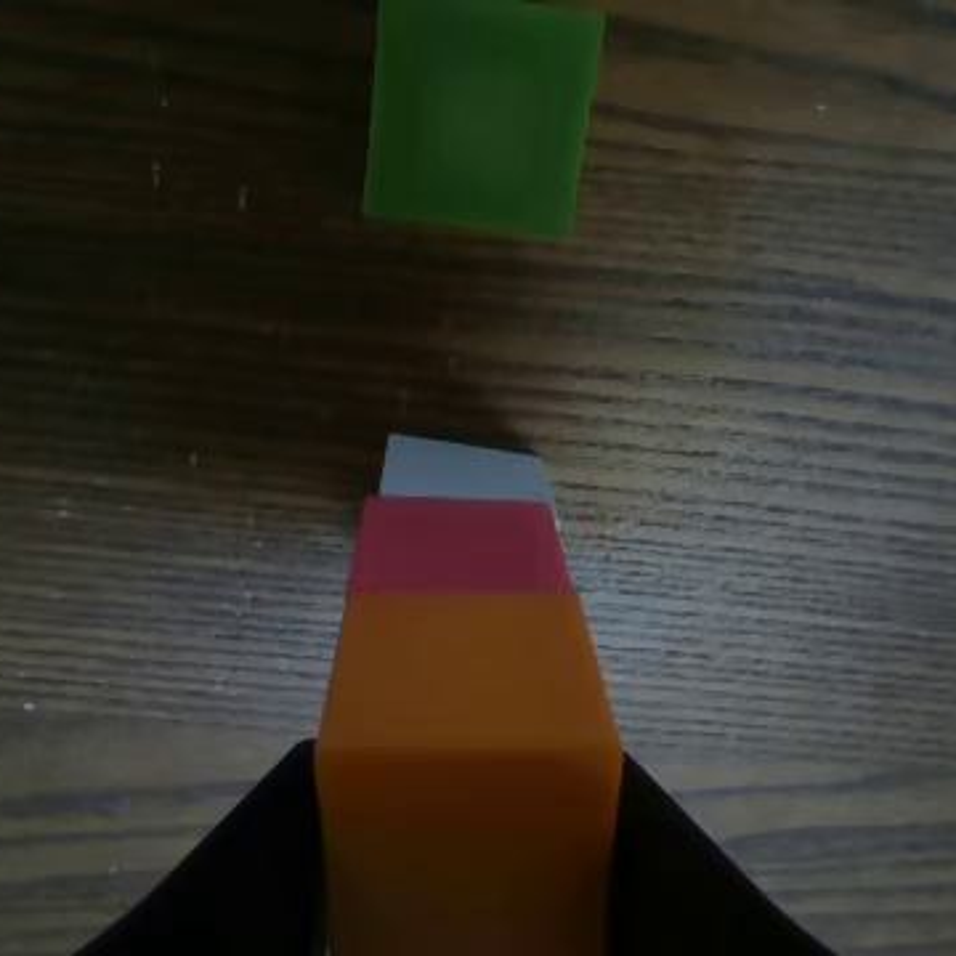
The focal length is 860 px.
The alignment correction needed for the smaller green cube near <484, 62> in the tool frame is 0.001 metres to the right and 0.074 metres up.
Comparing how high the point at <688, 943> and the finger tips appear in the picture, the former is lower.
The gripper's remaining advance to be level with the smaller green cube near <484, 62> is 0.039 metres.
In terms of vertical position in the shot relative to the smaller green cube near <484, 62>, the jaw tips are further down.
